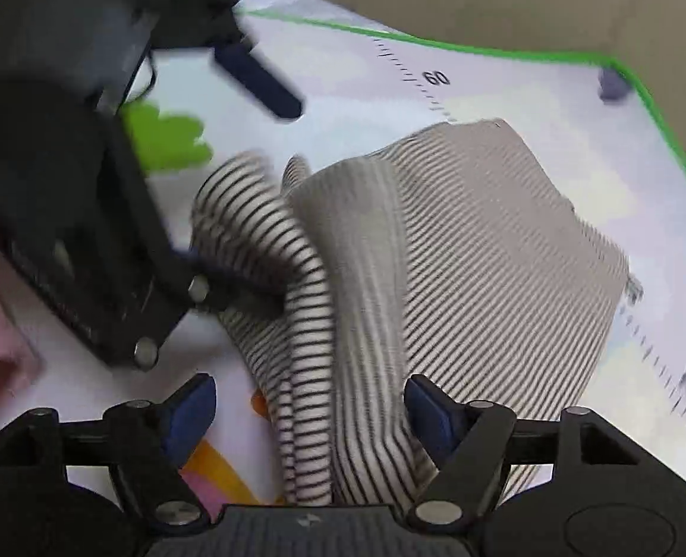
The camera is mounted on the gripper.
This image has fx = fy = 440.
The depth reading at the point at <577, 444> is 7 cm.
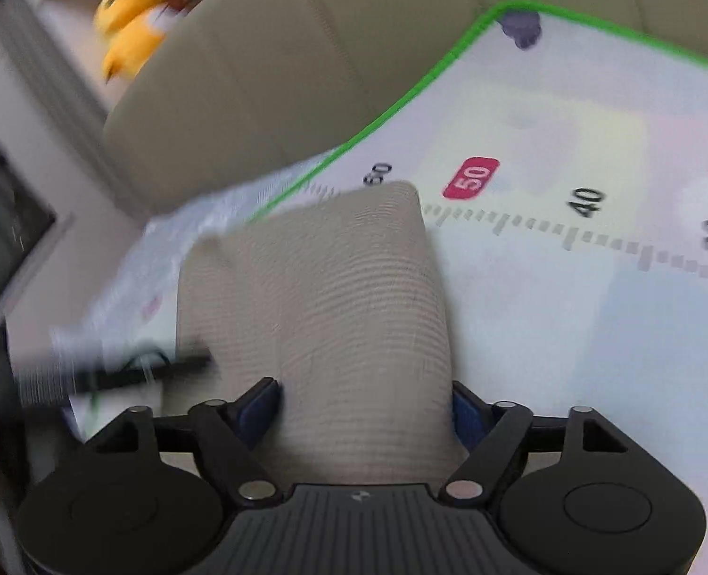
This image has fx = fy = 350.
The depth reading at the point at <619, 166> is 20 cm.
